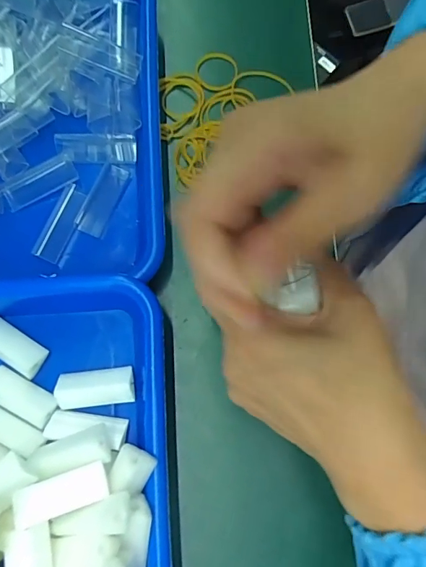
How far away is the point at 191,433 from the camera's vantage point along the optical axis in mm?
265

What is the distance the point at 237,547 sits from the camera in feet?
0.82

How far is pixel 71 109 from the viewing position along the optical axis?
301 millimetres

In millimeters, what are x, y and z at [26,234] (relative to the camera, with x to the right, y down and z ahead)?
(-132, -35, 294)

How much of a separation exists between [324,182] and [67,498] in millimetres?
197

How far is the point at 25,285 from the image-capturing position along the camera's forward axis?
256 millimetres

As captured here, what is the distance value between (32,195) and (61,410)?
14.9cm

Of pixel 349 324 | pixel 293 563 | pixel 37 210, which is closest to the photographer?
pixel 349 324

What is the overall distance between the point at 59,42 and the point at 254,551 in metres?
0.34

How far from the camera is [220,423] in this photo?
267mm

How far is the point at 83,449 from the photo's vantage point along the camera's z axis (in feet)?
0.73

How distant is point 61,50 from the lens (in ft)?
0.89

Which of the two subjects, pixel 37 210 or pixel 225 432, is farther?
pixel 37 210

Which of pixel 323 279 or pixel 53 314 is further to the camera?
pixel 53 314

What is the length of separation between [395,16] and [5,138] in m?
0.56

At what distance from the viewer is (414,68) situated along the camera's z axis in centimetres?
18.0

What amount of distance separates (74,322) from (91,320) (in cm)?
1.1

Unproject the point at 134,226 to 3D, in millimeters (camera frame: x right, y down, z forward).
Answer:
(-55, -40, 290)

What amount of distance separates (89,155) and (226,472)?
235 millimetres

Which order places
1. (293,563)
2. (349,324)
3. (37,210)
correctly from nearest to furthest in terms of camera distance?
(349,324) < (293,563) < (37,210)

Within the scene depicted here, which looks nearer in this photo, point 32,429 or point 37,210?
point 32,429

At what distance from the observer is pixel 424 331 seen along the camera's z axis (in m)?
0.25

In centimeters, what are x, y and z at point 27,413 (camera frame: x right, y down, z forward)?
(-11.3, 7.9, 25.3)
